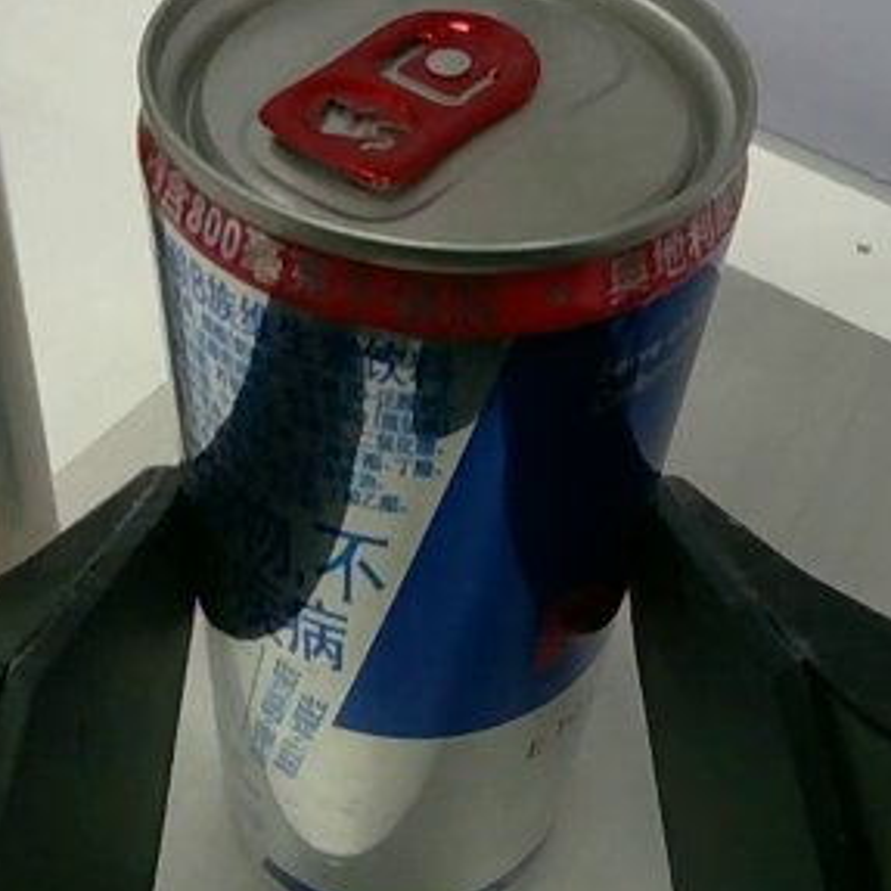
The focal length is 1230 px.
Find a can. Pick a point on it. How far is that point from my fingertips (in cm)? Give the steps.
Where the fingertips would meet: pixel (411, 499), depth ~ 14.9 cm
Can: pixel (445, 144), depth ~ 9.3 cm
Ahead = object depth - fingertip depth = 9.3 - 14.9 = -5.6 cm
Right of the fingertips ~ 0.3 cm
Down from the fingertips ~ -3.5 cm
Total distance = sqrt(ahead**2 + right**2 + down**2) = sqrt((-5.6)**2 + 0.3**2 + (-3.5)**2) = 6.6 cm
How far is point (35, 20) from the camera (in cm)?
45.9
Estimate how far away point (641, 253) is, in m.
0.090
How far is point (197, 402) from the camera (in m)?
0.109
